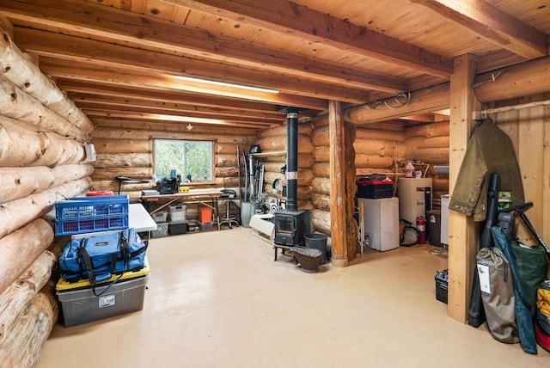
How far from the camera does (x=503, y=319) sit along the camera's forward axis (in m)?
2.38

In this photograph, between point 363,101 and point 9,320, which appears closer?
point 9,320

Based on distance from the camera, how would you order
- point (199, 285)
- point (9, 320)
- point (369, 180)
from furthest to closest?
1. point (369, 180)
2. point (199, 285)
3. point (9, 320)

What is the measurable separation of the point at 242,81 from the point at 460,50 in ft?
7.19

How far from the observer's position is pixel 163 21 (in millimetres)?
2109

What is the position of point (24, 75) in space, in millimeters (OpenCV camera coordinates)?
(-2050, -890, 2236)

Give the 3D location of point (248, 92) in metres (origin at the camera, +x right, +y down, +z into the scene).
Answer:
(-0.36, -1.25, 3.73)

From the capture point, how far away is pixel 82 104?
4.48 metres

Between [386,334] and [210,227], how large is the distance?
4.95m

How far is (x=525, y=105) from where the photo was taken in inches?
94.7

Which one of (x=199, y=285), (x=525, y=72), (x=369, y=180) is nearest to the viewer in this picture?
(x=525, y=72)

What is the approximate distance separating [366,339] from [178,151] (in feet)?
19.4

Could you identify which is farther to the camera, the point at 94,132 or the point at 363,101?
the point at 94,132

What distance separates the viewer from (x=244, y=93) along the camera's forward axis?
3.69 meters

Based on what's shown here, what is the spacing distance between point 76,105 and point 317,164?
166 inches

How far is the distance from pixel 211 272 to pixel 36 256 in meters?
2.04

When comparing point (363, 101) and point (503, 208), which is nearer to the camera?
point (503, 208)

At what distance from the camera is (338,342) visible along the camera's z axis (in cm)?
239

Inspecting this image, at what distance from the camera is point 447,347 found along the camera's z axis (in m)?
2.31

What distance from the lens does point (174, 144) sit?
6828 mm

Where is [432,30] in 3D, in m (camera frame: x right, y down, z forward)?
(1.28, -1.24, 2.22)

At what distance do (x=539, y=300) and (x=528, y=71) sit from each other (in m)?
1.96

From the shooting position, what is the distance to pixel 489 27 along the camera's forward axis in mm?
1847
